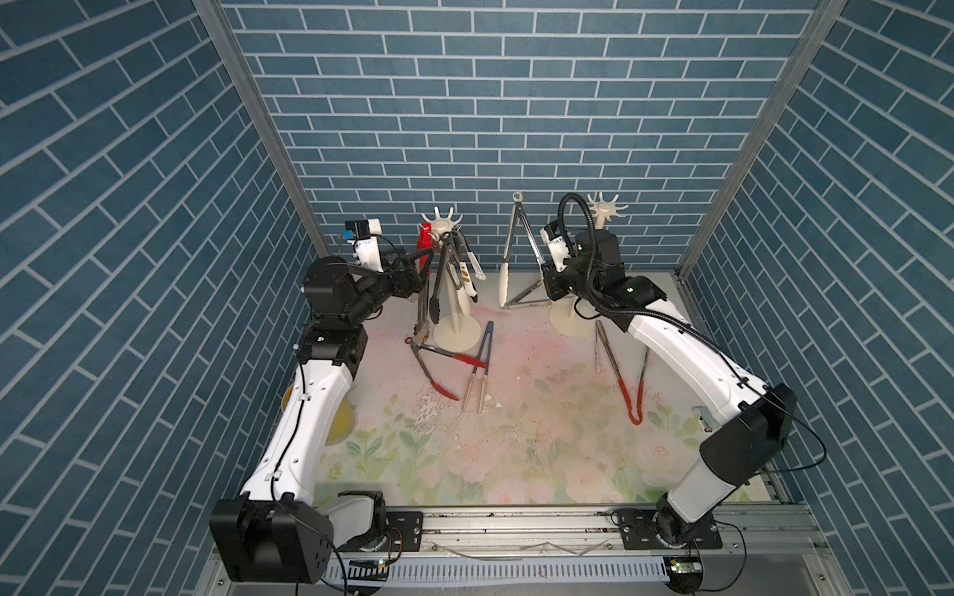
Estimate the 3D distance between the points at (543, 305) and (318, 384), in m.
0.75
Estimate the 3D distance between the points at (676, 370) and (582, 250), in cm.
22.9
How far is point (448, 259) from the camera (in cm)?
78.2
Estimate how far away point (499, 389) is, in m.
0.96
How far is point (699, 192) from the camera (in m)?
1.06
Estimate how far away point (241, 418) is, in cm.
81.4
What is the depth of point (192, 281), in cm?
67.8
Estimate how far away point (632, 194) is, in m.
1.05
